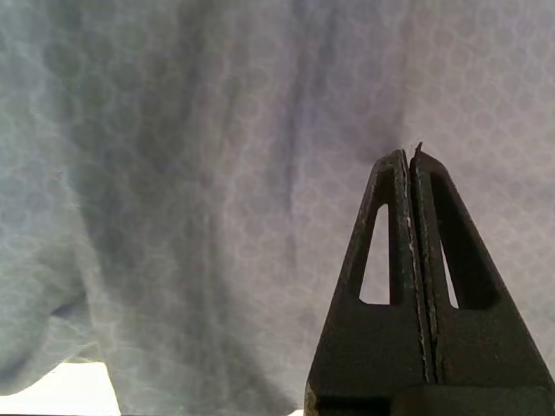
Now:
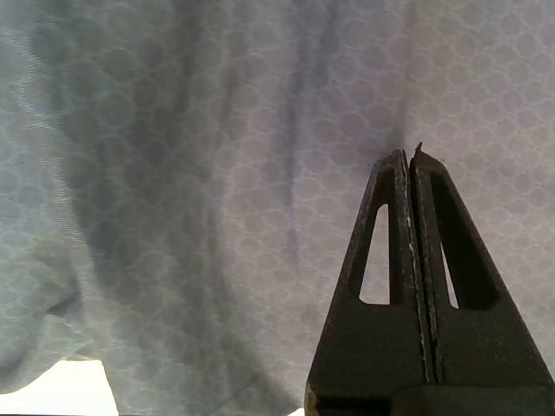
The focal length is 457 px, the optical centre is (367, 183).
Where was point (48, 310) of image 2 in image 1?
[52, 312]
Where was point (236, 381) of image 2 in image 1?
[235, 383]
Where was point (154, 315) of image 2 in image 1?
[156, 319]
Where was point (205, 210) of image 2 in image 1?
[206, 216]
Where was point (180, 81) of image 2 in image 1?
[184, 92]
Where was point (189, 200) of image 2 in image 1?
[191, 207]
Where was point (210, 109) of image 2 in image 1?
[212, 118]
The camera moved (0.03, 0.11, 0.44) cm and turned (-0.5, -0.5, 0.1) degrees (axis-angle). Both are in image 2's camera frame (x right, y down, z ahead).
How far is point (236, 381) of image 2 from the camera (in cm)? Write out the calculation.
Match in image 1: (235, 383)
Lens distortion: small
Without the rotation = (235, 383) rotated by (0.5, 0.5, -0.1) degrees = (240, 378)
Shift in x = 240 - 236 = 4 px, too small to triangulate
Estimated depth ≈ 15.0 cm
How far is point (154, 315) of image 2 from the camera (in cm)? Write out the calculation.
Match in image 1: (156, 319)
Lens distortion: small
Without the rotation = (156, 319) rotated by (0.5, 0.5, -0.1) degrees = (162, 315)
Shift in x = 162 - 154 = 8 px, too small to triangulate
Estimated depth ≈ 12.4 cm
